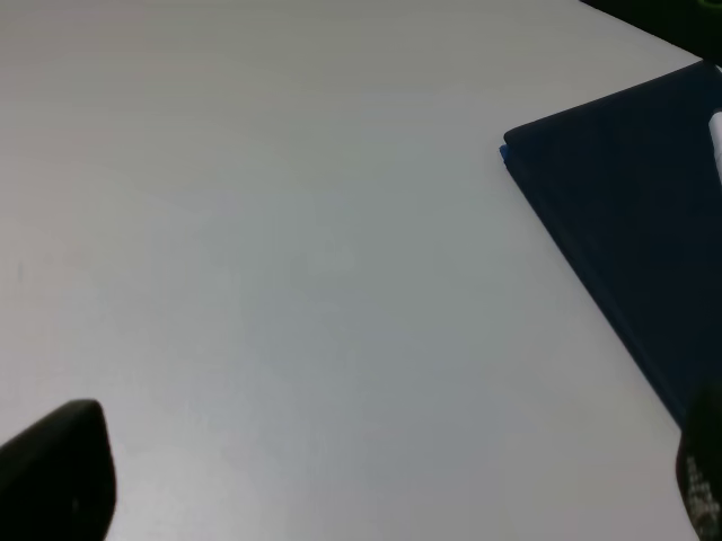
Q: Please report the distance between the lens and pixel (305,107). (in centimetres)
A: 48.9 centimetres, roughly.
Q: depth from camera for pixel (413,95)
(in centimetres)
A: The depth is 48.9 centimetres.
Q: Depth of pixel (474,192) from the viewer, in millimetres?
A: 441 millimetres.
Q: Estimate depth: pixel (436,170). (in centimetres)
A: 45.2 centimetres.
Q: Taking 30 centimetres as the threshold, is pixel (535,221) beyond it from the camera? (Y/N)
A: Y
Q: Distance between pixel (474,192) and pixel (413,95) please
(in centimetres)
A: Just about 9.5 centimetres.
